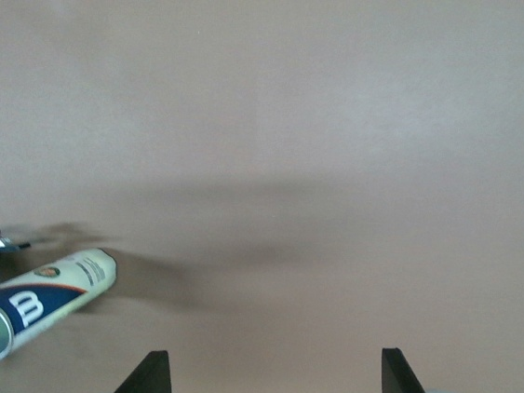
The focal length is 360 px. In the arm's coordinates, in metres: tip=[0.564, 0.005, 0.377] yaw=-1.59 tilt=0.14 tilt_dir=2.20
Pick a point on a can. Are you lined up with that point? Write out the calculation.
Can: pixel (40, 297)
Spot straight below the gripper: (319, 213)
Offset right in the picture: about -0.326 m
Offset up in the picture: about -0.076 m
Picture right, in the arm's axes = (cos(yaw), sin(yaw)) = (cos(-1.59), sin(-1.59)) = (-0.019, -1.000)
Picture up, in the arm's axes = (-sin(yaw), cos(yaw)) = (1.000, -0.019)
Move = offset right * picture right + offset up * picture up = -0.326 * (-0.019, -1.000) + (-0.076) * (1.000, -0.019) = (-0.070, 0.327) m
Goal = tip + move = (0.564, 0.005) + (-0.070, 0.327) = (0.494, 0.332) m
Length of the move = sqrt((-0.070)^2 + 0.327^2) = 0.334 m
Lined up (within 0.02 m)? 0.334 >= 0.02, so no
